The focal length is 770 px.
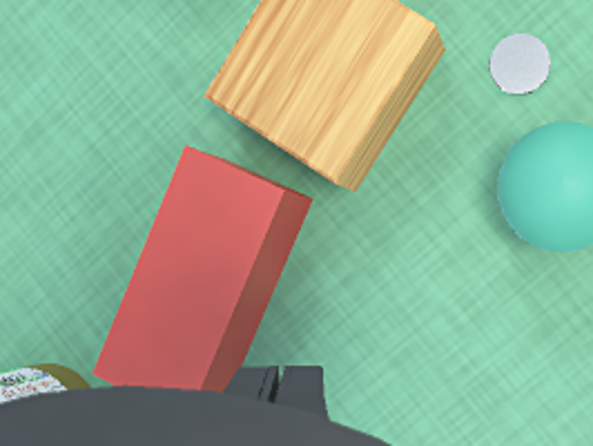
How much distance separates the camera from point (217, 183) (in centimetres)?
26.8

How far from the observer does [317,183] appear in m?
0.293

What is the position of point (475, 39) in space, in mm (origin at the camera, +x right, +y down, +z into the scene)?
(65, -66, 278)

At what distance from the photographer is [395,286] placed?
0.927 feet

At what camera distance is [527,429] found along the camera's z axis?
26.5cm

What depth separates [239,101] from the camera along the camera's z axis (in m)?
0.269

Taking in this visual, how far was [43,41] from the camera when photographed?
32.9 centimetres

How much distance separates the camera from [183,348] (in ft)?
0.880

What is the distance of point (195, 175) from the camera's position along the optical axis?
270 millimetres
